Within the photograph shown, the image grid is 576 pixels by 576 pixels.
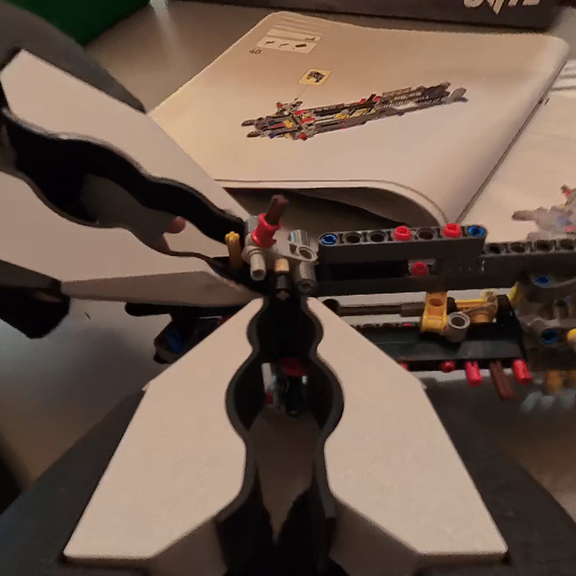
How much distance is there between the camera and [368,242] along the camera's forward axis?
0.150m

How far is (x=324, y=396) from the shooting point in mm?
99

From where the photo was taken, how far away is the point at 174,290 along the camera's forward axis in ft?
0.479

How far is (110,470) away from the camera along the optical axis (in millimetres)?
73

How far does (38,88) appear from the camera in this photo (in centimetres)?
14.9

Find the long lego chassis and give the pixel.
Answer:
[504, 274]

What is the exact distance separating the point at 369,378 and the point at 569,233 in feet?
0.651

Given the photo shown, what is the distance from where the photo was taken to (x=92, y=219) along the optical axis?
17.8 cm

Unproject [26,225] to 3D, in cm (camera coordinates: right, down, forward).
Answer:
(-7.7, -1.6, 13.5)

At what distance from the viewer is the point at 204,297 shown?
15.0cm

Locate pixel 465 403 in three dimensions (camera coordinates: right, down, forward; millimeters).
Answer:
(80, 54, 194)

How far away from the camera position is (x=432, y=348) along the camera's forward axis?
155 millimetres
